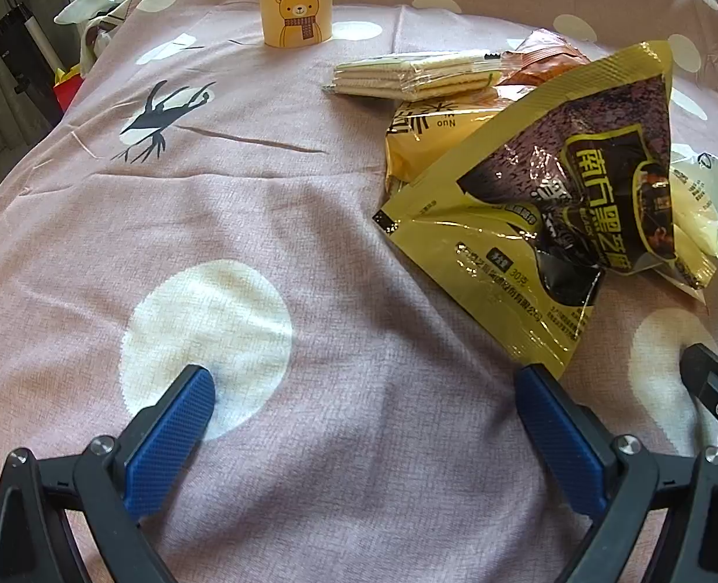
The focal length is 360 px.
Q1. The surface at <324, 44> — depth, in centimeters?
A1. That's 26.1 centimeters.

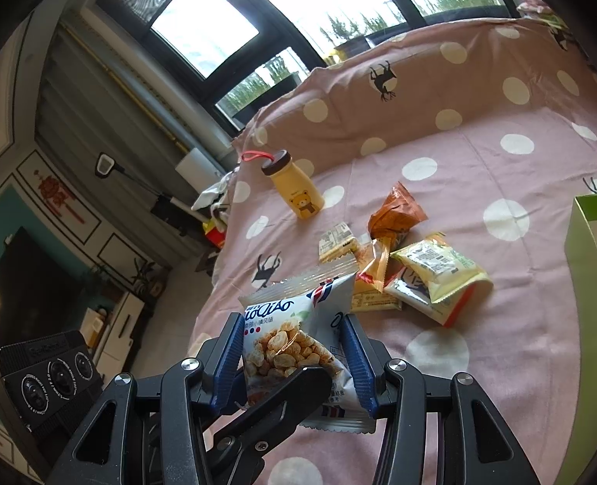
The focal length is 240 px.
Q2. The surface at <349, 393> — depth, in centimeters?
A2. That's 8.3 centimeters.

